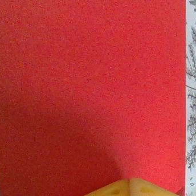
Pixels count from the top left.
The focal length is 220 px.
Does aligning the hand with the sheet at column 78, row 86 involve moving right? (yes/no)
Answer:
No
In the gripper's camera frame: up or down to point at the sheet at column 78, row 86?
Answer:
Up
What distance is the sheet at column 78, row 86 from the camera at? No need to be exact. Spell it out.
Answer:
Eight centimetres
